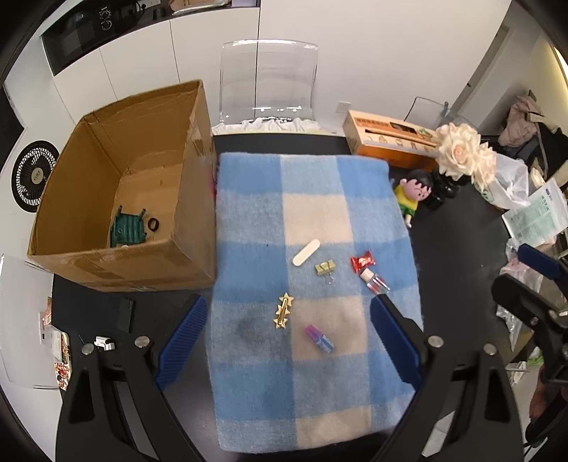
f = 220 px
<question>Camera-to-gold binder clip at 326,268 range in mm?</question>
<answer>roughly 367 mm</answer>
<question>Which of the red candy wrapper at 363,261 and the cardboard box at 192,227 is the camera farther from?</question>
<answer>the red candy wrapper</answer>
<question>The gold star hair clip at 283,310 and the dark desk at 458,227: which one is nearer to the camera?</question>
<answer>the gold star hair clip</answer>
<question>Camera distance of the yellow-shirted doll at 414,195 in mm?</question>
<answer>roughly 424 mm</answer>
<question>Along the optical axis, what's the offset from the spot at pixel 106,283 to the orange carton at 391,142 in mm?</question>
<answer>roughly 241 mm</answer>
<question>From where this photo was taken, how far away is the spot at pixel 371,342 in mm?</question>
<answer>roughly 330 mm</answer>
